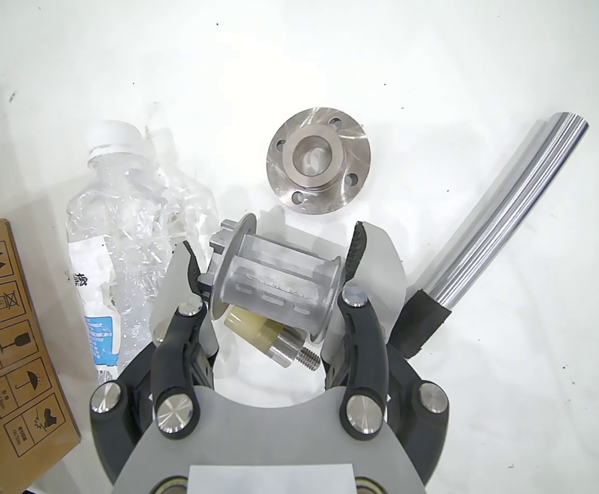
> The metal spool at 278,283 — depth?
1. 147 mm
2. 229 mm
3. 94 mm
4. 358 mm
3
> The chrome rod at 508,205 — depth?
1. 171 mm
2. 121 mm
2
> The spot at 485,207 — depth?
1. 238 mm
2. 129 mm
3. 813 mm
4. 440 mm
2
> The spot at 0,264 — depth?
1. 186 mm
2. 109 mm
1
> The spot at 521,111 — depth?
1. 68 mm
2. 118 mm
2
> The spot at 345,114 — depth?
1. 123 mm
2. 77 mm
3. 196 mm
1
